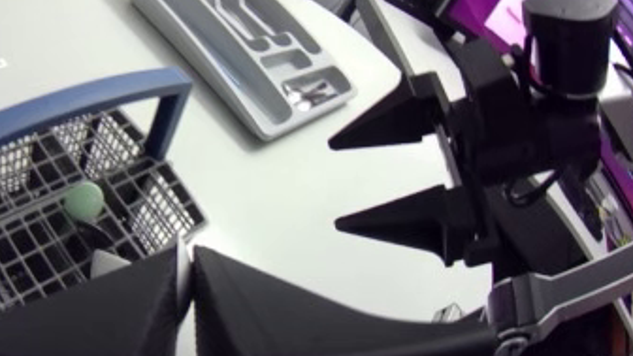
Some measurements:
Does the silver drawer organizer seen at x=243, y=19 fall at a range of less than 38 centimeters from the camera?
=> no
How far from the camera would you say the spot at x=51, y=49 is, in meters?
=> 0.460 meters
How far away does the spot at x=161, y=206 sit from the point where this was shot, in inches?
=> 12.2 inches
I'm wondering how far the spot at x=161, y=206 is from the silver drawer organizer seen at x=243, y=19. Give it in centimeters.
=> 53.6 centimeters
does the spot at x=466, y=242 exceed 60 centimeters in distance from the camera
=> no
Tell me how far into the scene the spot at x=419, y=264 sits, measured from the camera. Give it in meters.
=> 0.637 meters
